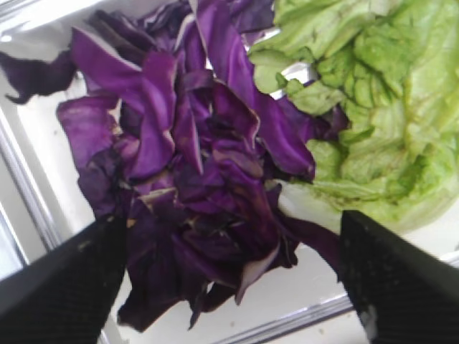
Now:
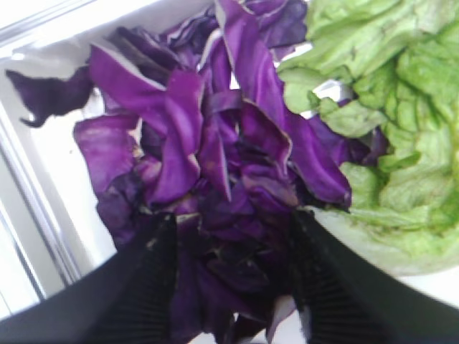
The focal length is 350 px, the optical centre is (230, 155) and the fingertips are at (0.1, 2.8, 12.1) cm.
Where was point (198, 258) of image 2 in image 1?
[173, 230]
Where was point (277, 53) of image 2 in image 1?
[247, 37]
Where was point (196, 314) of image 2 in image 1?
[172, 282]
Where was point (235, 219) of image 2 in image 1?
[208, 192]
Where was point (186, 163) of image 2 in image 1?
[161, 140]
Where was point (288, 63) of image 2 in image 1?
[257, 46]
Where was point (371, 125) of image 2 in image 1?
[332, 102]
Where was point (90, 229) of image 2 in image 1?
[71, 201]
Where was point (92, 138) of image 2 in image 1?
[74, 117]
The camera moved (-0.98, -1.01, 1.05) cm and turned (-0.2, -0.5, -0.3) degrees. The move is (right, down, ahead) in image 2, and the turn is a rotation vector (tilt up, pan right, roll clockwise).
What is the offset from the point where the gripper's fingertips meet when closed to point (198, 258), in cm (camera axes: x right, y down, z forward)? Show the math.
Match in image 1: (173, 230)
Lens distortion: small
Without the rotation = (173, 230) rotated by (0.2, 0.5, 0.3) degrees = (176, 228)
Shift in y = 228 − 258 = -30 px
Pixels from centre = 228 − 155 = 73 px
Depth = (focal length × move down − pixels from centre × move ahead) / shift = (350 × (-1.01) − 73 × 1.05) / (-30) = (-353.5 − 76.65) / (-30) = -430.15 / (-30) = 14.3 cm
Right of the camera = (x − centre x) × depth / focal length = (198 − 230) × 14.3 / 350 = -1.3 cm
Down from the camera = (y − centre y) × depth / focal length = (258 − 155) × 14.3 / 350 = 4.2 cm
Offset = (right, down, depth) − fingertips = (-1.3, 4.2, 14.3) − (0.1, 2.8, 12.1) = (-1.4, 1.4, 2.2) cm
Between the fingers? no
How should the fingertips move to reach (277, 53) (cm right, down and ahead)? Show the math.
Match in image 1: (247, 37)
Lens distortion: small
Without the rotation = (247, 37) rotated by (0.2, 0.5, 0.3) degrees = (251, 36)
Shift in x = 251 − 277 = -26 px
Pixels from centre = 251 − 230 = 21 px
Depth = (focal length × move right − pixels from centre × move ahead) / shift = (350 × (-0.98) − 21 × 1.05) / (-26) = (-343 − 22.05) / (-26) = -365.05 / (-26) = 14.0 cm
Right of the camera = (x − centre x) × depth / focal length = (277 − 230) × 14.0 / 350 = 1.9 cm
Down from the camera = (y − centre y) × depth / focal length = (53 − 155) × 14.0 / 350 = -4.1 cm
Offset = (right, down, depth) − fingertips = (1.9, -4.1, 14.0) − (0.1, 2.8, 12.1) = (1.8, -6.9, 1.9) cm
Between the fingers? no
